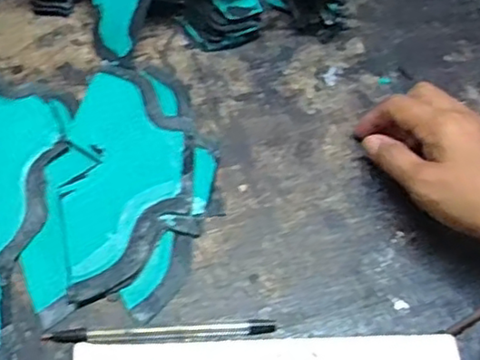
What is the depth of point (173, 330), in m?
0.389
